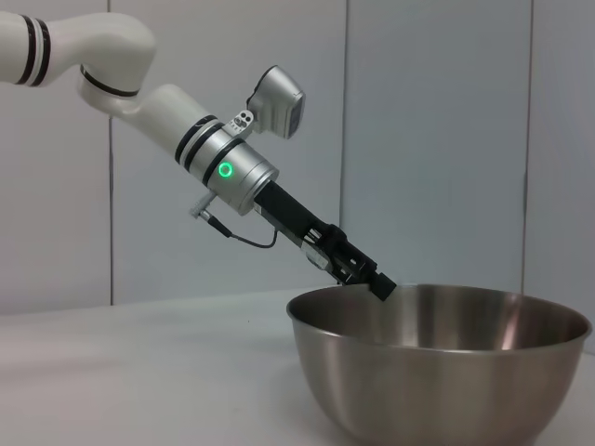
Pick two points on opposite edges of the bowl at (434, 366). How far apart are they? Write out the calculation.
Physical size ≈ 18.4 cm
Opposite edges: (301, 365), (576, 365)
Apparent size = 576 - 301 = 275 px
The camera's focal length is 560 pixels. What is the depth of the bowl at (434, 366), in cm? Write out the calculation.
Depth = focal length * physical size / apparent size = 560 * 18.4 / 275 = 37.5 cm
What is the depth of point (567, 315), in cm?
42.5
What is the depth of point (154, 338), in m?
0.673
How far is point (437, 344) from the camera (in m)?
0.505
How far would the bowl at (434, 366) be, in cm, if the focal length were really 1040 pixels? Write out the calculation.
Depth = focal length * physical size / apparent size = 1040 * 18.4 / 275 = 69.6 cm
